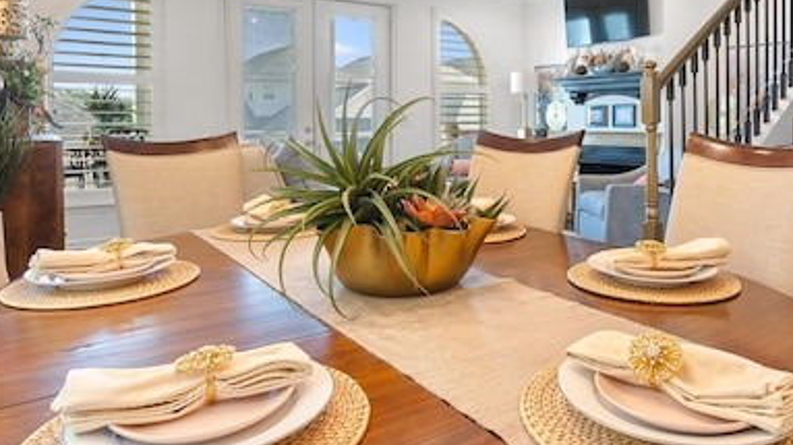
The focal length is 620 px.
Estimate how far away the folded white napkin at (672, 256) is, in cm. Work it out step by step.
Edge pixels: (614, 258), (731, 251)
Actual size ≈ 22.8 cm
Size in the image = sqrt((731 - 614)^2 + (258 - 251)^2) = 117 px
Distance from the camera = focal length * actual size / size in the image = 620 * 22.8 / 117 = 120.8 cm
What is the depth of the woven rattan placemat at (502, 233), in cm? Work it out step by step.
Edge pixels: (488, 234), (526, 233)
Actual size ≈ 10.7 cm
Size in the image = sqrt((526 - 488)^2 + (234 - 233)^2) = 38 px
Distance from the camera = focal length * actual size / size in the image = 620 * 10.7 / 38 = 174.6 cm
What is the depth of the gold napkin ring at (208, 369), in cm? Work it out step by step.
Edge pixels: (175, 359), (233, 359)
Actual size ≈ 6.3 cm
Size in the image = 233 - 175 = 58 px
Distance from the camera = focal length * actual size / size in the image = 620 * 6.3 / 58 = 67.3 cm
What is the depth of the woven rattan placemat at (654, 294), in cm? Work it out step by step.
Edge pixels: (568, 280), (741, 292)
Actual size ≈ 33.0 cm
Size in the image = sqrt((741 - 568)^2 + (292 - 280)^2) = 173 px
Distance from the camera = focal length * actual size / size in the image = 620 * 33.0 / 173 = 118.3 cm
